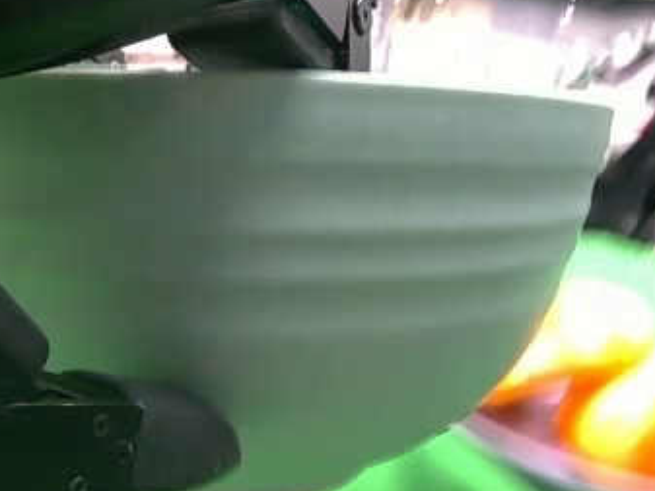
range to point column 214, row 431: 11 cm
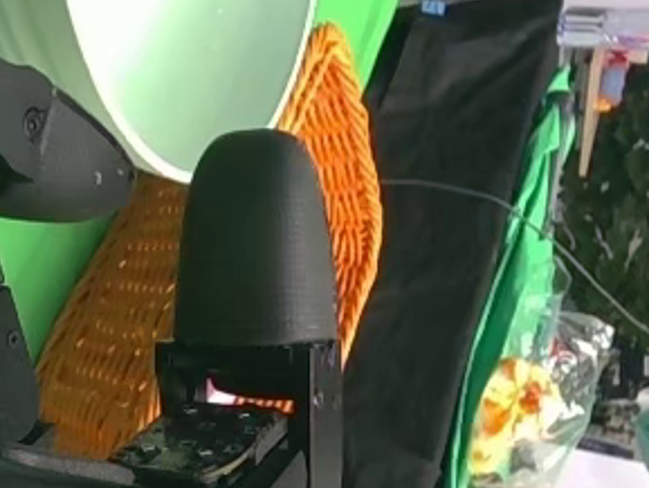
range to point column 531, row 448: 110 cm
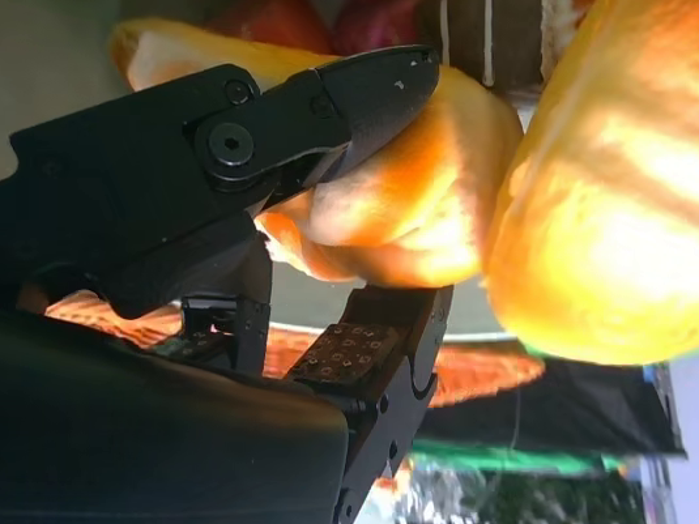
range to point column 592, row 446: 97 cm
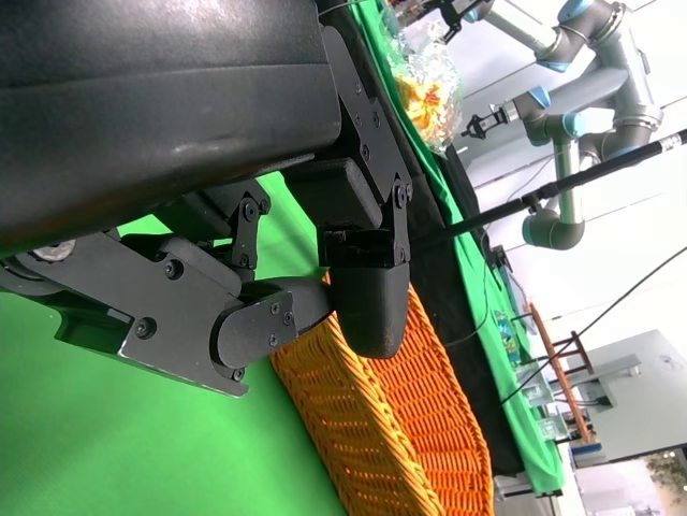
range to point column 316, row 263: 46 cm
